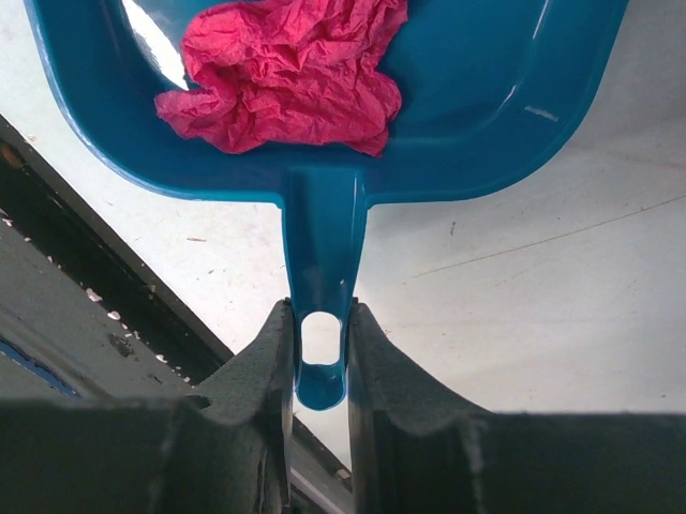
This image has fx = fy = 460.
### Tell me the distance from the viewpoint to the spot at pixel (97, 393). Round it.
The camera is 23 cm from the spot at pixel (97, 393).

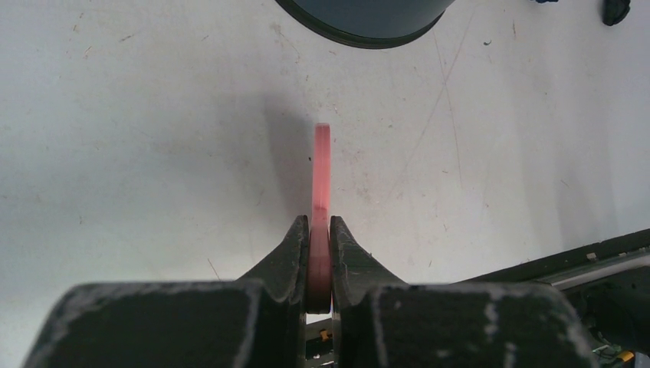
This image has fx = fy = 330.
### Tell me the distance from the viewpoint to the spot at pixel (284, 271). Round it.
The camera is 9 cm from the spot at pixel (284, 271).

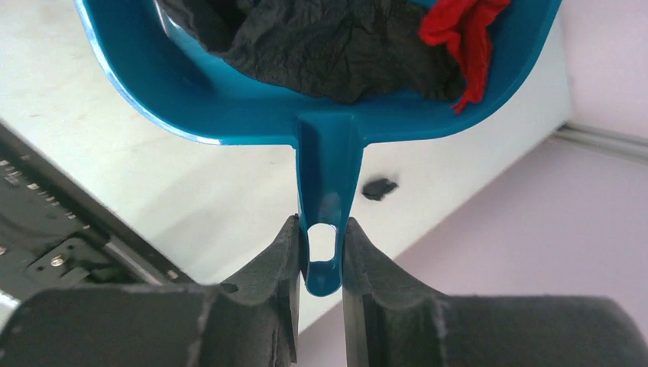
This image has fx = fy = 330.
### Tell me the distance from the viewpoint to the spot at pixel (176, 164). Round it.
The camera is 40 cm from the spot at pixel (176, 164).

